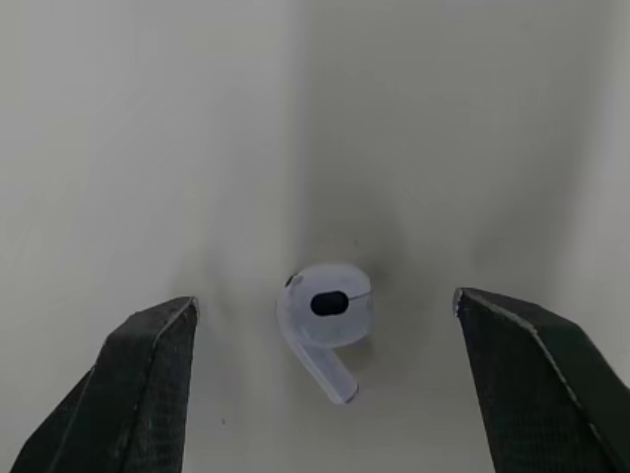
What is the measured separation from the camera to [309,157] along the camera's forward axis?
96 millimetres

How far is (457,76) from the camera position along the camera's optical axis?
93mm

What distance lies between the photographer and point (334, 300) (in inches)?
4.03

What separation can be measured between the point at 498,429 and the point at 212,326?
50 millimetres

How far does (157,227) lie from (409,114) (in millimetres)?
46

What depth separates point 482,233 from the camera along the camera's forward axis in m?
0.10

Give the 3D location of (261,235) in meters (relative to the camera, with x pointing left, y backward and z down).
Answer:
(0.009, -0.099, 0.000)

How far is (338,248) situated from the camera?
0.10 meters

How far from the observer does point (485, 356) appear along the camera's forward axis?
97 mm

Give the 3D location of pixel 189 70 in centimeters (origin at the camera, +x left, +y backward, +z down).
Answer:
(2.0, -9.0, -2.6)

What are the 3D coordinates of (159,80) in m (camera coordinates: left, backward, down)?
(0.024, -0.090, -0.024)

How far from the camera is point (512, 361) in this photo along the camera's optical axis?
8.6cm

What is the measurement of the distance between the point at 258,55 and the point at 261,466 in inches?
3.03

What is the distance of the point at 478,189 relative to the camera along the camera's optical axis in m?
0.10

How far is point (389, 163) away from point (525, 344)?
35 mm

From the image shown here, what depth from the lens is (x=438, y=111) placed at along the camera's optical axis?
0.10 metres

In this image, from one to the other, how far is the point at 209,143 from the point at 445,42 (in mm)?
40
